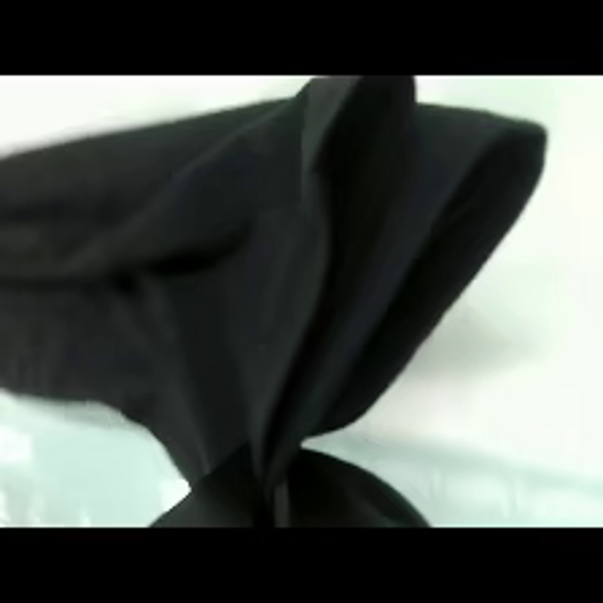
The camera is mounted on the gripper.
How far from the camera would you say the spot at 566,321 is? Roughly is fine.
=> 0.22 meters
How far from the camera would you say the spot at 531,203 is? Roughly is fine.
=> 0.22 meters
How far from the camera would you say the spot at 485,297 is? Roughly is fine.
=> 0.24 meters
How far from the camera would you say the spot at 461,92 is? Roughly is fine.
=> 0.23 meters
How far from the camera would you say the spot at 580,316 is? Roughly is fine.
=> 0.22 meters
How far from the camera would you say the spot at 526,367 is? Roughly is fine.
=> 0.24 meters
